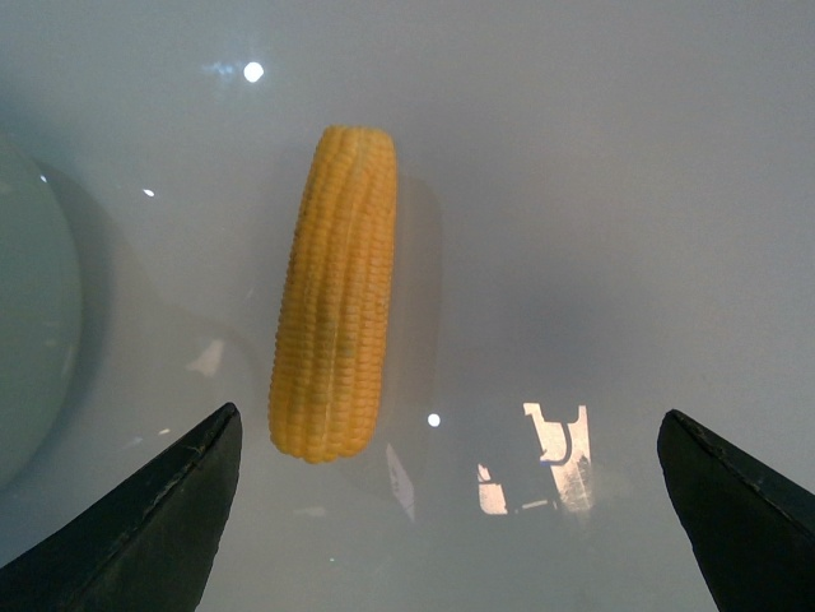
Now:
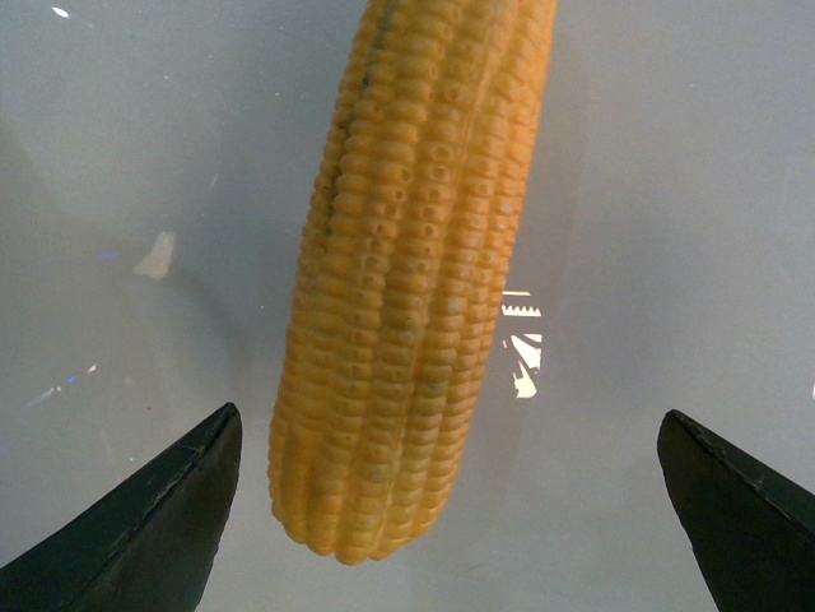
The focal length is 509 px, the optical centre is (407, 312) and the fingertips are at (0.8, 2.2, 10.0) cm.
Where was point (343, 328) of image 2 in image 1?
[299, 325]
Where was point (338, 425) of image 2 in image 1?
[298, 374]
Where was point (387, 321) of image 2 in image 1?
[318, 319]
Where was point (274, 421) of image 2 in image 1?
[271, 385]
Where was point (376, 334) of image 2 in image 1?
[314, 326]
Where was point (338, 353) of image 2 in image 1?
[297, 338]
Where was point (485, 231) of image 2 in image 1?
[365, 274]
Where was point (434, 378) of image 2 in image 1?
[345, 347]
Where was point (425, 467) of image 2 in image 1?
[348, 400]
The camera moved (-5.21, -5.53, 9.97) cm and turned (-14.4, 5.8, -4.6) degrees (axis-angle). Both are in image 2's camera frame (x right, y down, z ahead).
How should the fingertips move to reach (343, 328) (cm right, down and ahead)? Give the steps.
Same point in image 1: (299, 325)
Lens distortion: small
With the camera's turn undone = (299, 325) rotated by (14.4, -5.8, 4.6) degrees = (244, 182)
Disparity in y = 182 − 328 = -146 px
Pixels from centre = 182 − 312 = -130 px
Depth = (focal length × move down − pixels from centre × move ahead) / disparity = (509 × (-5.53) − (-130) × 9.97) / (-146) = (-2814.77 − (-1296.1)) / (-146) = -1518.67 / (-146) = 10.4 cm
Right of the camera = (x − centre x) × depth / focal length = (343 − 407) × 10.4 / 509 = -1.3 cm
Down from the camera = (y − centre y) × depth / focal length = (328 − 312) × 10.4 / 509 = 0.3 cm
Offset = (right, down, depth) − fingertips = (-1.3, 0.3, 10.4) − (0.8, 2.2, 10.0) = (-2.1, -1.9, 0.4) cm
Would closing now pinch that exact spot? maybe
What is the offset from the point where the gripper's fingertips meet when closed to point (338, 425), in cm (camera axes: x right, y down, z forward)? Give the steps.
Same point in image 1: (298, 374)
Lens distortion: small
With the camera's turn undone = (298, 374) rotated by (14.4, -5.8, 4.6) degrees = (242, 234)
Disparity in y = 234 − 425 = -191 px
Pixels from centre = 234 − 312 = -78 px
Depth = (focal length × move down − pixels from centre × move ahead) / disparity = (509 × (-5.53) − (-78) × 9.97) / (-191) = (-2814.77 − (-777.66)) / (-191) = -2037.11 / (-191) = 10.7 cm
Right of the camera = (x − centre x) × depth / focal length = (338 − 407) × 10.7 / 509 = -1.5 cm
Down from the camera = (y − centre y) × depth / focal length = (425 − 312) × 10.7 / 509 = 2.4 cm
Offset = (right, down, depth) − fingertips = (-1.5, 2.4, 10.7) − (0.8, 2.2, 10.0) = (-2.3, 0.2, 0.7) cm
Would closing now pinch that exact spot? maybe
